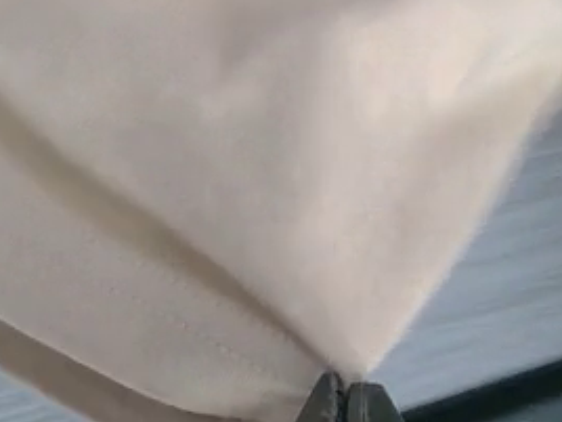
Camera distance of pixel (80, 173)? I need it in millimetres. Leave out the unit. 230
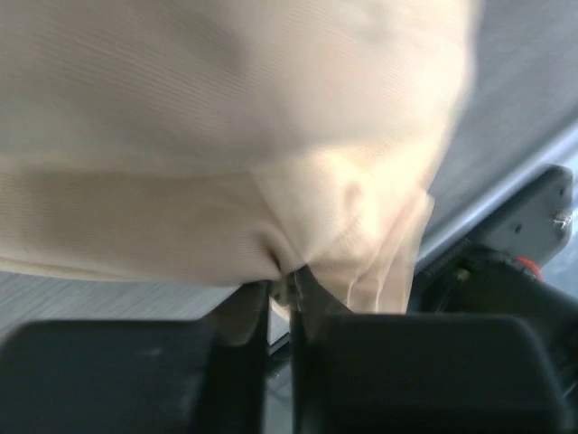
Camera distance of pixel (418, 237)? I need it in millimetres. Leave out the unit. 190
